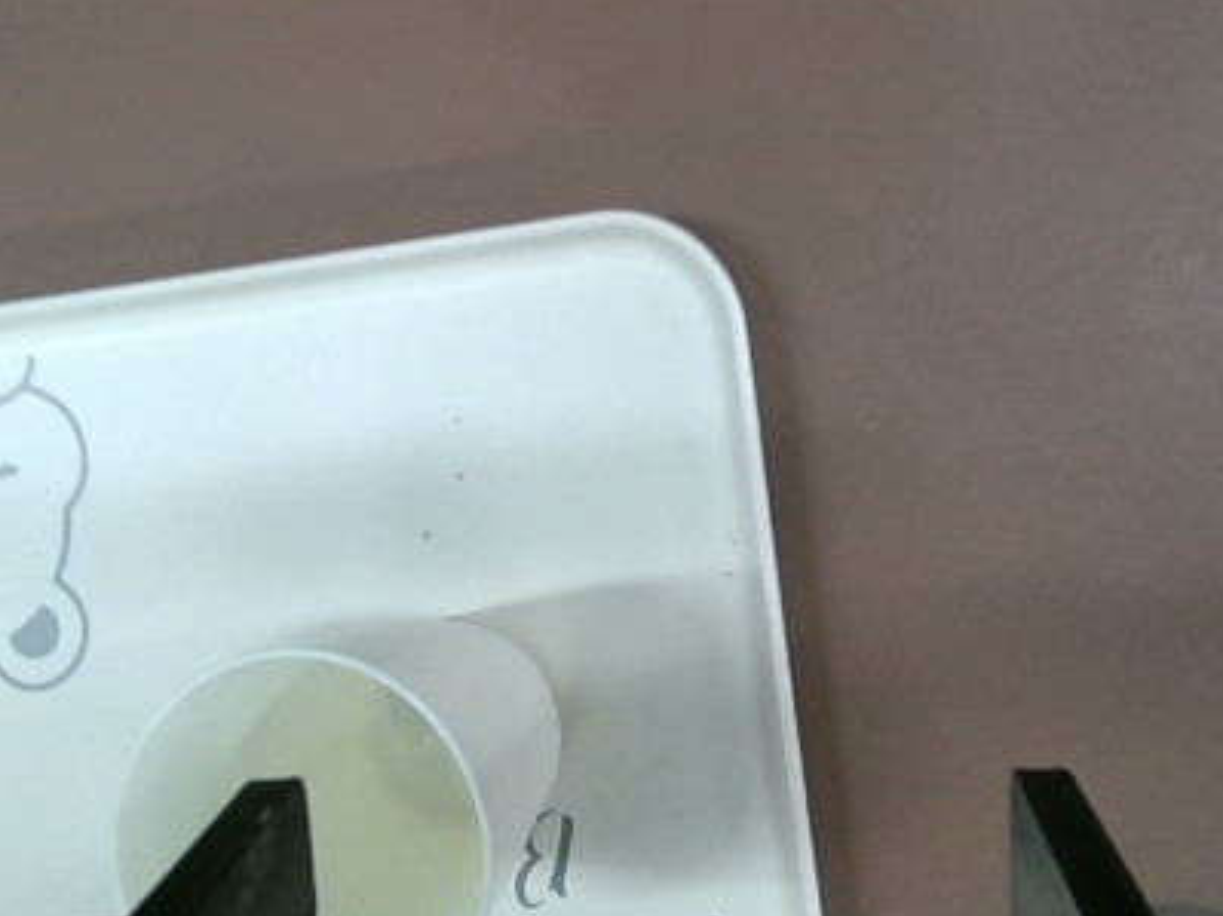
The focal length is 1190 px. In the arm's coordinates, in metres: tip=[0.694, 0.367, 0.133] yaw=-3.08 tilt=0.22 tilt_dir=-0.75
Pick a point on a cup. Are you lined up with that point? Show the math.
Cup: at (421, 794)
Going straight down, the gripper lands at: (771, 631)
Offset right in the picture ≈ -0.092 m
Offset up in the picture ≈ -0.043 m
Picture right, in the arm's axes = (cos(yaw), sin(yaw)) = (cos(-3.08), sin(-3.08)) = (-0.998, -0.062)
Picture up, in the arm's axes = (-sin(yaw), cos(yaw)) = (0.062, -0.998)
Move = offset right × picture right + offset up × picture up = -0.092 × (-0.998, -0.062) + (-0.043) × (0.062, -0.998) = (0.089, 0.049) m
Target = tip + move = (0.694, 0.367) + (0.089, 0.049) = (0.783, 0.416) m
Distance to move = √(0.089² + 0.049²) = 0.102 m
Lined up (within 0.02 m)? 0.102 ≥ 0.02, so no
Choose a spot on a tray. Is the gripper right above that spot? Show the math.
Tray: at (41, 510)
Going straight down, the gripper lands at: (771, 631)
Offset right in the picture ≈ -0.200 m
Offset up in the picture ≈ 0.029 m
Picture right, in the arm's axes = (cos(yaw), sin(yaw)) = (cos(-3.08), sin(-3.08)) = (-0.998, -0.062)
Picture up, in the arm's axes = (-sin(yaw), cos(yaw)) = (0.062, -0.998)
Move = offset right × picture right + offset up × picture up = -0.200 × (-0.998, -0.062) + 0.029 × (0.062, -0.998) = (0.201, -0.017) m
Target = tip + move = (0.694, 0.367) + (0.201, -0.017) = (0.895, 0.350) m
Distance to move = √(0.201² + (-0.017)²) = 0.202 m
Lined up (within 0.02 m)? 0.202 ≥ 0.02, so no
